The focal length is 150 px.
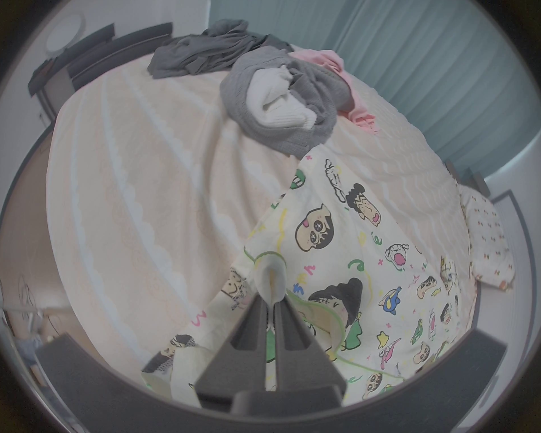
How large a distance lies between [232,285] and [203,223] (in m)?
0.058

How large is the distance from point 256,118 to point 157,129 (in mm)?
141

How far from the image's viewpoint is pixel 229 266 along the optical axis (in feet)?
0.376

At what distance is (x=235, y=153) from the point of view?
0.510ft

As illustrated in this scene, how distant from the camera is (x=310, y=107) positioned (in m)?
0.182

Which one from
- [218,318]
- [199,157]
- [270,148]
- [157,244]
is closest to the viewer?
[218,318]

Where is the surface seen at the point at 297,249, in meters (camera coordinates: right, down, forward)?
(0.023, 0.028, 0.122)

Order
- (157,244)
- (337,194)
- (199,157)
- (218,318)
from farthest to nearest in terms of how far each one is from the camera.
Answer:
(337,194), (199,157), (157,244), (218,318)

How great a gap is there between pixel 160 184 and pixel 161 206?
1.05 inches

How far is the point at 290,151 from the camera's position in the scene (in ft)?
0.571

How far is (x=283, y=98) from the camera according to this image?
15.2cm

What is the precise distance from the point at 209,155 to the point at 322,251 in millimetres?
149

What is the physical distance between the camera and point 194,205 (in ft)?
0.399

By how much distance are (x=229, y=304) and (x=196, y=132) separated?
0.632 ft

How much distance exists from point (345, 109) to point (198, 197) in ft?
1.124

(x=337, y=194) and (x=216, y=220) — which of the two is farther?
(x=337, y=194)

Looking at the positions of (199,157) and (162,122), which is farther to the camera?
(162,122)

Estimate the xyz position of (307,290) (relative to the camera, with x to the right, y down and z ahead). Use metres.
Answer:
(0.031, 0.062, 0.113)

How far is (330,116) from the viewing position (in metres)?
0.192

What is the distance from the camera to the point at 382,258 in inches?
5.66

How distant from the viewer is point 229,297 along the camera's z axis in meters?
0.091

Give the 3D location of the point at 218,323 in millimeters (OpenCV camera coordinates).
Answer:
(-36, 75, 85)

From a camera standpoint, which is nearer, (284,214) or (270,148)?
(284,214)
